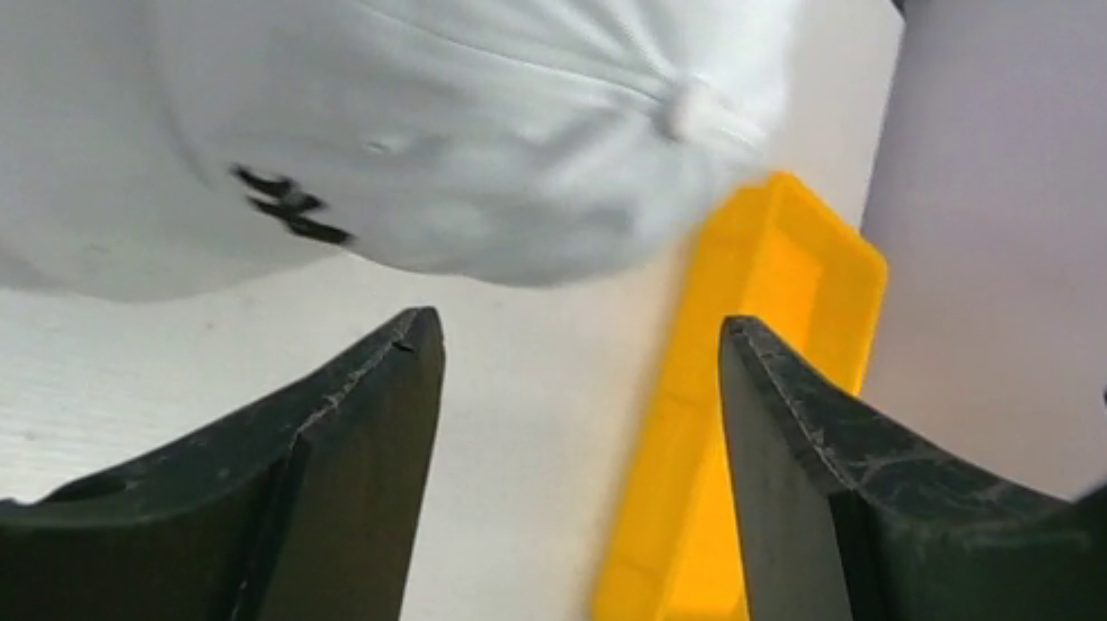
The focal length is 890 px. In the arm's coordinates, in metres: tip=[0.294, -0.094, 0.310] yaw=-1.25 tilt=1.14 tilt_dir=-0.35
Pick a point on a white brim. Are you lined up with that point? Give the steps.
White brim: pixel (46, 133)
Spot straight below the gripper: (48, 245)
Error right in the image ≈ -0.006 m
Error up in the image ≈ 0.036 m
Image right, in the arm's axes = (cos(yaw), sin(yaw)) = (cos(-1.25), sin(-1.25)) = (0.315, -0.949)
Image up, in the arm's axes = (-sin(yaw), cos(yaw)) = (0.949, 0.315)
Move = error right × image right + error up × image up = -0.006 × (0.315, -0.949) + 0.036 × (0.949, 0.315) = (0.032, 0.017) m
Goal = tip + move = (0.294, -0.094) + (0.032, 0.017) = (0.326, -0.077) m
Length of the move = √(0.032² + 0.017²) = 0.036 m
Lined up (within 0.02 m)? 0.036 ≥ 0.02, so no
